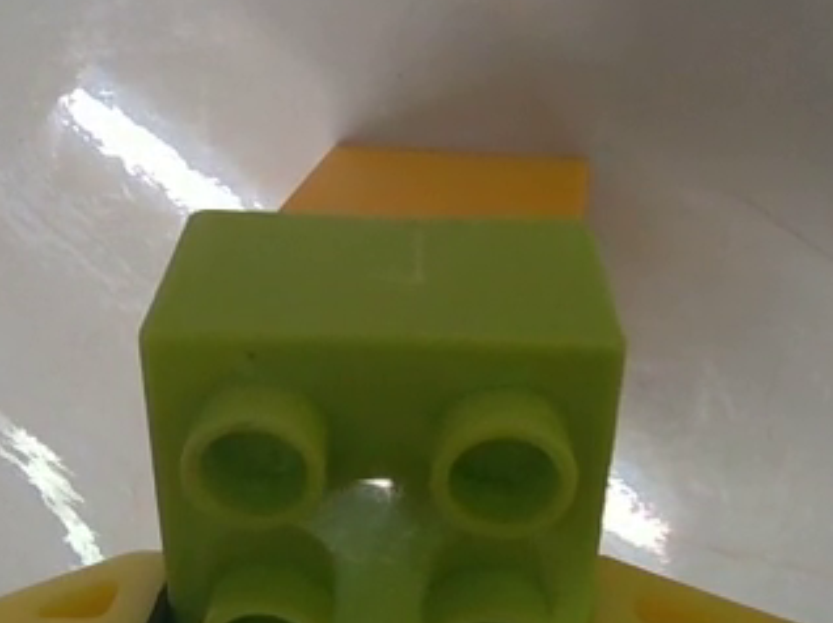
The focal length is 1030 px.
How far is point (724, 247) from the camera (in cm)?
12.2
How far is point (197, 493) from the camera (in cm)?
7.0
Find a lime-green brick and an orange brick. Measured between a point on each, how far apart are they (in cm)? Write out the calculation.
Lime-green brick: pixel (386, 467), depth ~ 7.2 cm
Orange brick: pixel (444, 179), depth ~ 12.0 cm
Offset across the image ~ 2.4 cm
Depth offset = 12.0 - 7.2 = 4.8 cm
Total distance = sqrt(offset across the image**2 + depth offset**2) = sqrt(2.4**2 + 4.8**2) = 5.4 cm
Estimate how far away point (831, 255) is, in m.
0.119
